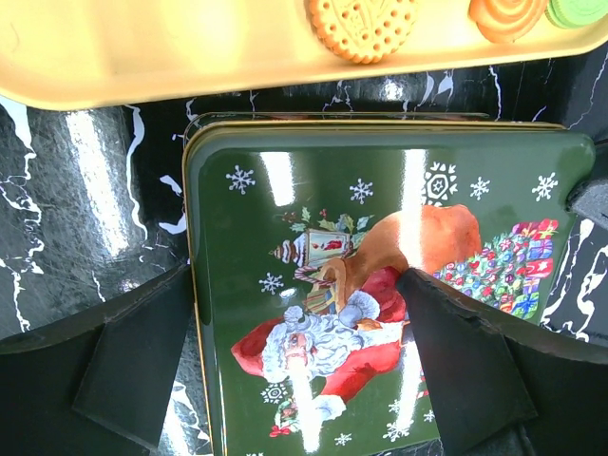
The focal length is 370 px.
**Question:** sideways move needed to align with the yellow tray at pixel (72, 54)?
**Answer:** left by 8.6 centimeters

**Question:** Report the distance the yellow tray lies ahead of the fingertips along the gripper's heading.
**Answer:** ~5.7 centimeters

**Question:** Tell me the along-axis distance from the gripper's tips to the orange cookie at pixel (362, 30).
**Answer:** ~8.2 centimeters

